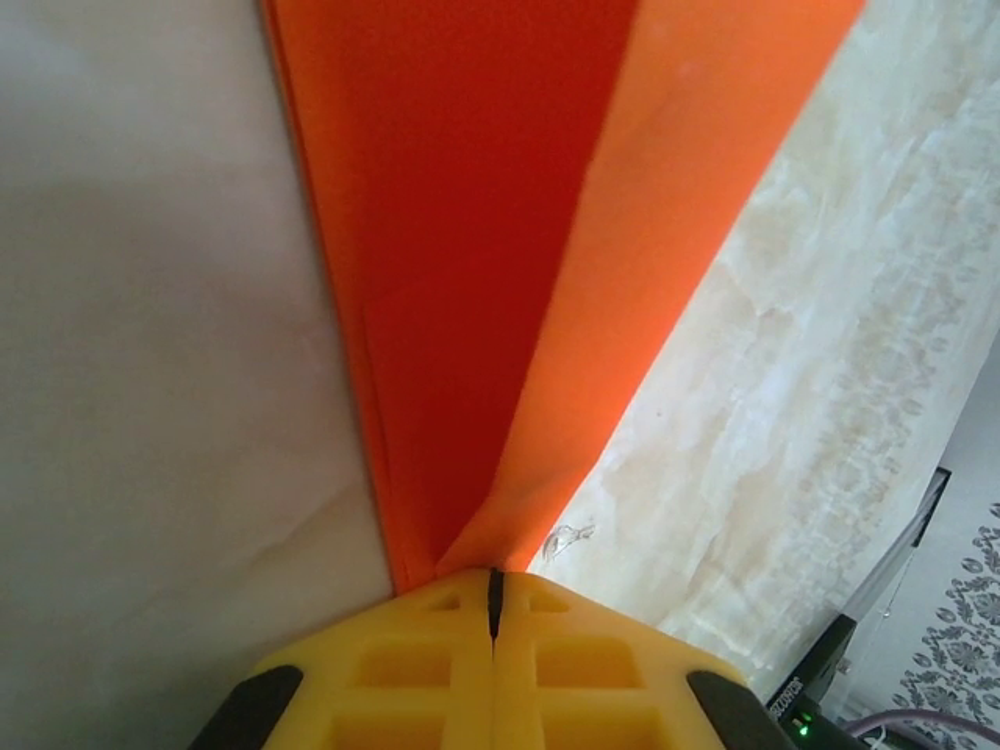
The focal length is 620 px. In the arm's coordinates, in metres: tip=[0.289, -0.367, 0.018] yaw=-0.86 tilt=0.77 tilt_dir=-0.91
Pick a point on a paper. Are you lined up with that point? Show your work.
Paper: pixel (469, 235)
Going straight down, the gripper lands at: (480, 592)
Error right in the picture ≈ -0.004 m
Error up in the picture ≈ 0.057 m
Picture right, in the arm's axes = (cos(yaw), sin(yaw)) = (cos(-0.86), sin(-0.86)) = (0.652, -0.758)
Picture up, in the arm's axes = (-sin(yaw), cos(yaw)) = (0.758, 0.652)
Move = error right × picture right + error up × picture up = -0.004 × (0.652, -0.758) + 0.057 × (0.758, 0.652) = (0.041, 0.040) m
New position = tip + move = (0.289, -0.367) + (0.041, 0.040) = (0.330, -0.327) m
Distance to move = √(0.041² + 0.040²) = 0.057 m
Lined up (within 0.02 m)? 0.057 ≥ 0.02, so no
